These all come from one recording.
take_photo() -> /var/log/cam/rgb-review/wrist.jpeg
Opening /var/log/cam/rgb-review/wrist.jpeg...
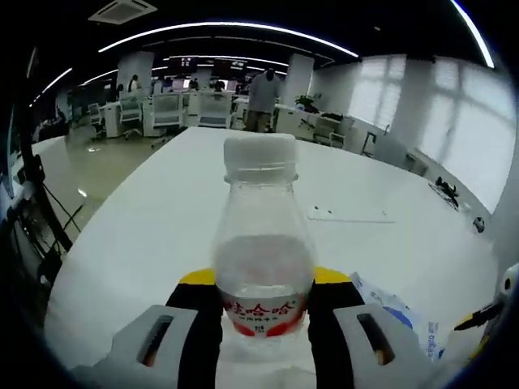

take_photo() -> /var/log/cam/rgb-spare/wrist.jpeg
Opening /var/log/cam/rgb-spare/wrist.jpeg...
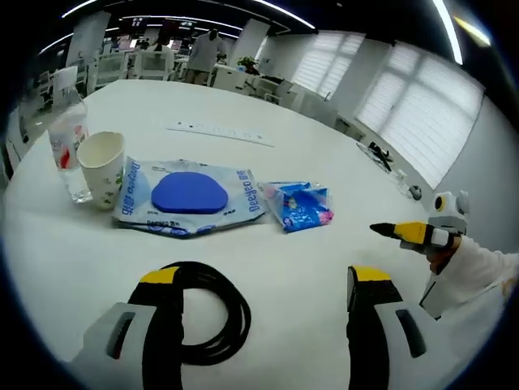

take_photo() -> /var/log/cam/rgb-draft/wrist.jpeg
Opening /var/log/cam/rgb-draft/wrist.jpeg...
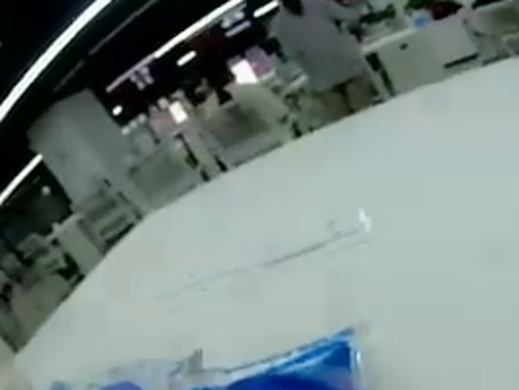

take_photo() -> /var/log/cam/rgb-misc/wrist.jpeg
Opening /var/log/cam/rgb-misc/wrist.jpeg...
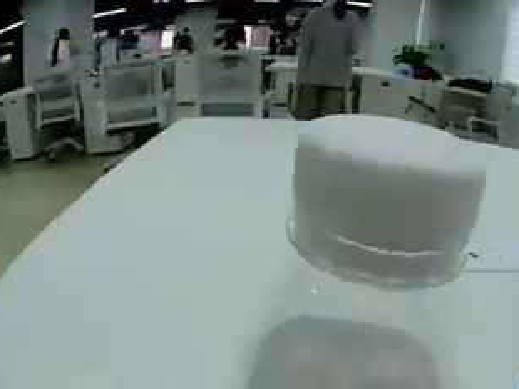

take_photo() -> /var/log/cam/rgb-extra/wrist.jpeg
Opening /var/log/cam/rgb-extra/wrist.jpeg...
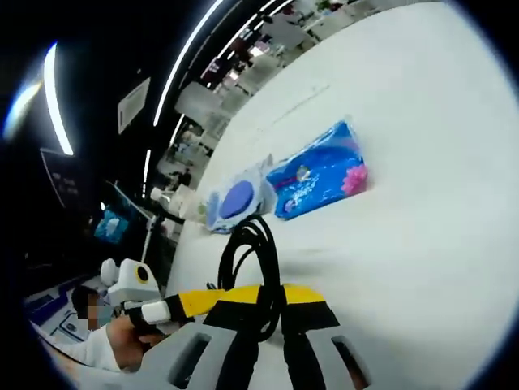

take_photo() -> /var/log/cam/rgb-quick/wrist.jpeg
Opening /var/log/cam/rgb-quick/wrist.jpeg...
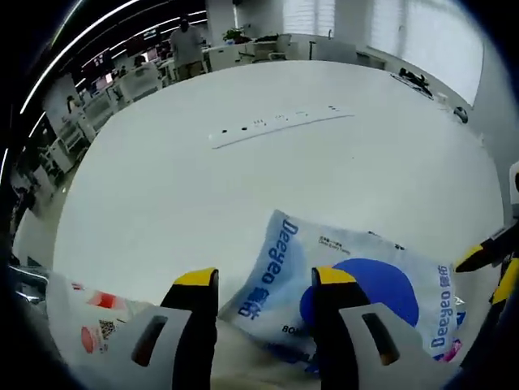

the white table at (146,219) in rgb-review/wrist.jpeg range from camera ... 26 centimetres.
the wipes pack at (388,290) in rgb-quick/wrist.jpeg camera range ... 10 centimetres.
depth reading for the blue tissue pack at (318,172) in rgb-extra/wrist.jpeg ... 19 centimetres.
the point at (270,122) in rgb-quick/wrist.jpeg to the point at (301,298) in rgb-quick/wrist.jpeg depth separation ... 17 centimetres.
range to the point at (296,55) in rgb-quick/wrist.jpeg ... 219 centimetres.
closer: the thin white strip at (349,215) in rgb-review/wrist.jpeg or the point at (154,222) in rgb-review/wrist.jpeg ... The point at (154,222) in rgb-review/wrist.jpeg.
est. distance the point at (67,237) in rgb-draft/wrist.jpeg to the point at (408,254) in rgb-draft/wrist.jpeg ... 422 centimetres.
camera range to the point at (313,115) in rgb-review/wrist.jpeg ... 298 centimetres.
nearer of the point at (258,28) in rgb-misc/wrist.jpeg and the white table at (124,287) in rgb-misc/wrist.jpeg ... The white table at (124,287) in rgb-misc/wrist.jpeg.
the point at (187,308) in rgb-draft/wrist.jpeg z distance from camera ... 47 centimetres.
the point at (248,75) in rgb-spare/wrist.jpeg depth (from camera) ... 269 centimetres.
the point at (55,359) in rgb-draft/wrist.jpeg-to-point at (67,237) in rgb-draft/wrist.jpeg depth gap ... 341 centimetres.
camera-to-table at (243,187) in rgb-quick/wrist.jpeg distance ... 20 centimetres.
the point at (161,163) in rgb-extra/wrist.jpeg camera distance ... 445 centimetres.
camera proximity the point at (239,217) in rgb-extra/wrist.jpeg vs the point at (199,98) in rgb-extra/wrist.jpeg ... The point at (239,217) in rgb-extra/wrist.jpeg.
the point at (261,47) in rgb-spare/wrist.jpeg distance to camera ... 443 centimetres.
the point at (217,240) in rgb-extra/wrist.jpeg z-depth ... 35 centimetres.
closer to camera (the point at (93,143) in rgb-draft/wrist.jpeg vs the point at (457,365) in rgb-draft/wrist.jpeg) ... The point at (457,365) in rgb-draft/wrist.jpeg.
